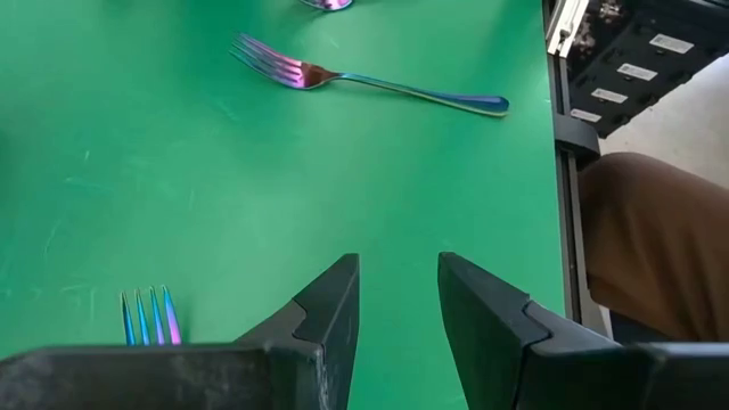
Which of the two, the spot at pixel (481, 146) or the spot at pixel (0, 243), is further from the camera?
spot at pixel (481, 146)

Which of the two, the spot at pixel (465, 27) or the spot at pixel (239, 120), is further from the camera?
spot at pixel (465, 27)

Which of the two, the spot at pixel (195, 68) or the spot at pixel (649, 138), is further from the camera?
spot at pixel (649, 138)

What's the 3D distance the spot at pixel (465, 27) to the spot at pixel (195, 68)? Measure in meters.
0.22

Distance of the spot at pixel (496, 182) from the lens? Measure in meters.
0.26

